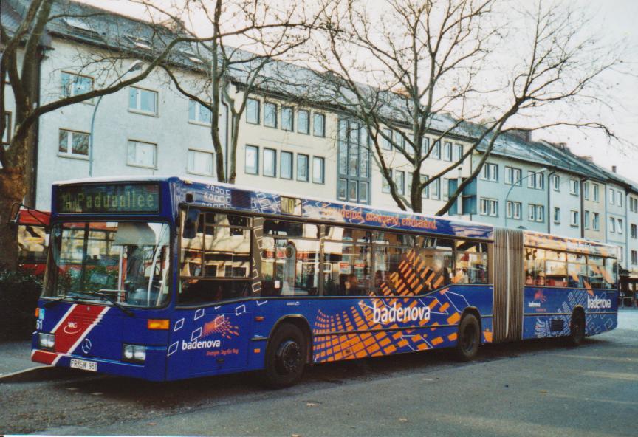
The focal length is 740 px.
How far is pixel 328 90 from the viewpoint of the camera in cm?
2447

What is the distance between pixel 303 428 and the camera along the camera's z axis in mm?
7371

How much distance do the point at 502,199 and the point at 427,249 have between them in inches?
1831

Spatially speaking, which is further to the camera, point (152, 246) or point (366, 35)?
point (366, 35)

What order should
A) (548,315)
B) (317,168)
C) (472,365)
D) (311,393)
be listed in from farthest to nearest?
(317,168) > (548,315) > (472,365) > (311,393)

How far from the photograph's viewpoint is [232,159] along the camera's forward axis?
789 inches

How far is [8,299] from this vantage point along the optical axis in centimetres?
1323

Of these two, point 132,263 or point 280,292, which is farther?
point 280,292

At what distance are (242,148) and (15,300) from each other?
2706 cm

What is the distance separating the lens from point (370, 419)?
7949 millimetres

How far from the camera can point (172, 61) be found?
19.4 m

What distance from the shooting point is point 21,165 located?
14047 mm

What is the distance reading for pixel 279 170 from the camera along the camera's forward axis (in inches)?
1652

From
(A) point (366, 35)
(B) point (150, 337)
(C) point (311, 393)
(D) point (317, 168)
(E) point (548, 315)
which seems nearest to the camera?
(B) point (150, 337)

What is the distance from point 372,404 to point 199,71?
605 inches

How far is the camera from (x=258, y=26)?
51.5 feet

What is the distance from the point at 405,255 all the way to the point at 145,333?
554 centimetres

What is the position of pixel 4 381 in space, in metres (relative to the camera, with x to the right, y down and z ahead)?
(-3.90, 2.02, 9.16)

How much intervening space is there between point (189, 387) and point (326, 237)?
2.90 m

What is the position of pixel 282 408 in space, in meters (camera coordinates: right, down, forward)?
(-0.42, 2.17, 8.43)

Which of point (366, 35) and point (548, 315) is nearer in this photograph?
point (548, 315)

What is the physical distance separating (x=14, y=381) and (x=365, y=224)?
5518 mm

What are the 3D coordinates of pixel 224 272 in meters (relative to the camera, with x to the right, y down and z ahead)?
(-1.17, 0.66, 9.09)
